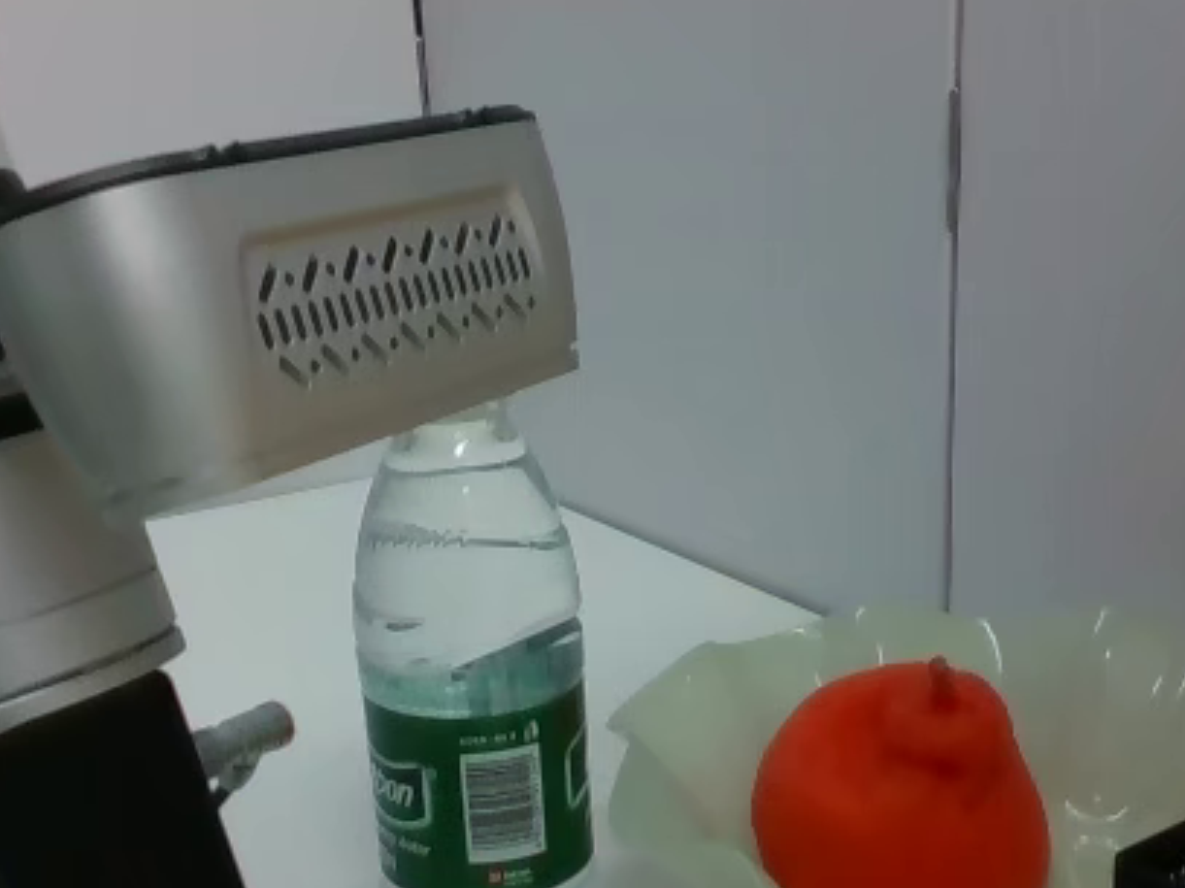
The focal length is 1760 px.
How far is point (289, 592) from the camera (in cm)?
81.1
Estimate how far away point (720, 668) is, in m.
0.540
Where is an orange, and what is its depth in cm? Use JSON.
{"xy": [901, 807], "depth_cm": 47.0}
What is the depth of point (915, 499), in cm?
67.2
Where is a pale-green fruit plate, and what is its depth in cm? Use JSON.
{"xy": [1177, 688], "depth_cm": 54.4}
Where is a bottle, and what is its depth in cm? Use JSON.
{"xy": [473, 708], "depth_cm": 44.8}
